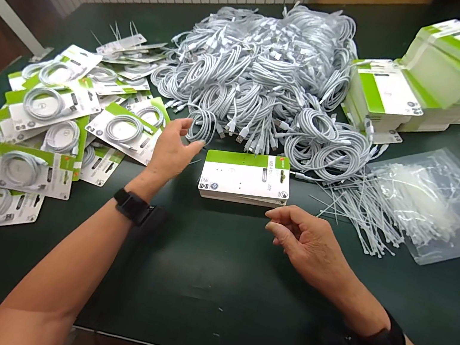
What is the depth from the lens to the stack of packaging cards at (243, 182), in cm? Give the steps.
Opposite edges: (200, 175), (289, 184)
Actual size across the view: about 19.1 cm
Apparent size = sqrt((289 - 200)^2 + (184 - 175)^2) = 89 px
Focal length: about 200 px
Distance = focal length * actual size / apparent size = 200 * 19.1 / 89 = 42.9 cm
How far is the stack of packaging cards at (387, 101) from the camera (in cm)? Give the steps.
Opposite edges: (382, 59), (382, 144)
Actual size across the view: about 21.2 cm
Apparent size = 144 - 59 = 85 px
Distance = focal length * actual size / apparent size = 200 * 21.2 / 85 = 49.9 cm
